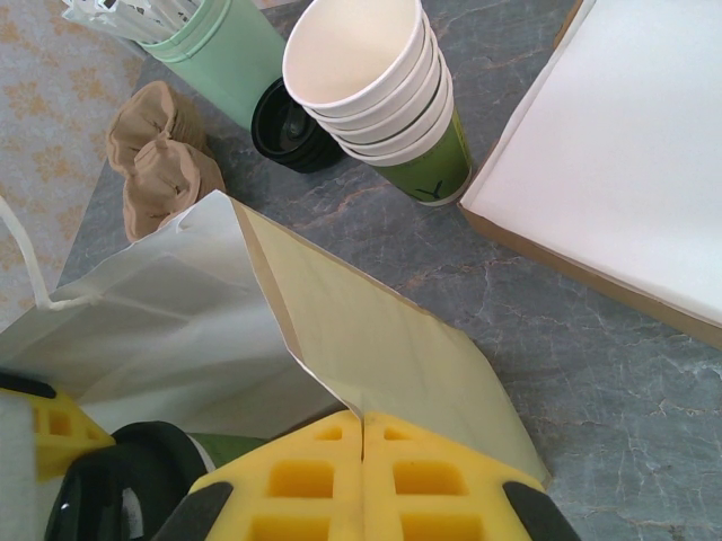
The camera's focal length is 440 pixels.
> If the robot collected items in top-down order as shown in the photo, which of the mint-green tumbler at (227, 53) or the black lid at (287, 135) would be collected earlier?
The mint-green tumbler.
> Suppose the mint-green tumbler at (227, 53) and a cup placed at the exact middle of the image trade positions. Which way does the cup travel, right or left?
Left.
